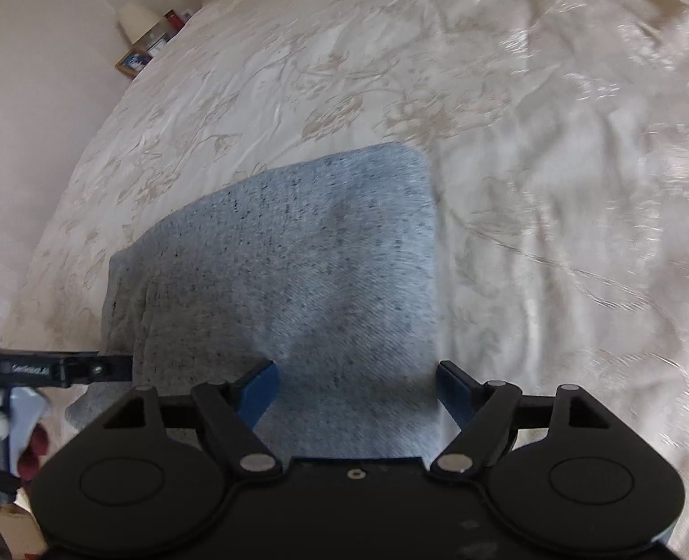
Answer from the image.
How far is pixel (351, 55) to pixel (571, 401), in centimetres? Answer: 42 cm
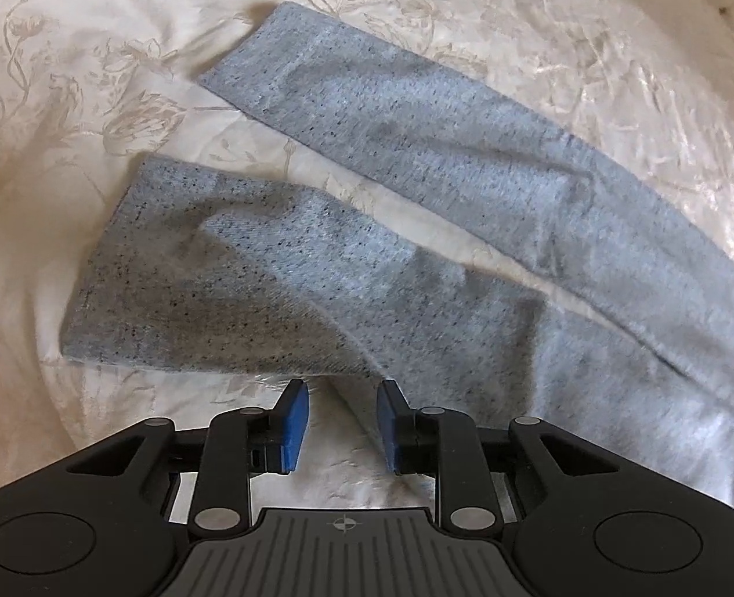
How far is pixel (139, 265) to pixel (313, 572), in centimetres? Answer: 18 cm
